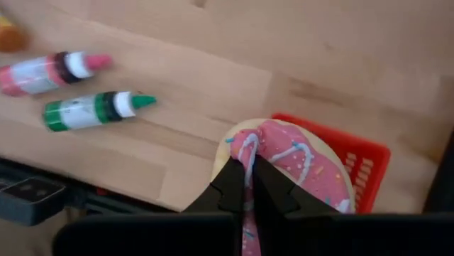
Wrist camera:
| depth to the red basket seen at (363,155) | 21.2cm |
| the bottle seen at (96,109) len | 11.8cm |
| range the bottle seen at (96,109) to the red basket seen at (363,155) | 26.5cm |
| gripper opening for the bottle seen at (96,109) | 3.2cm |
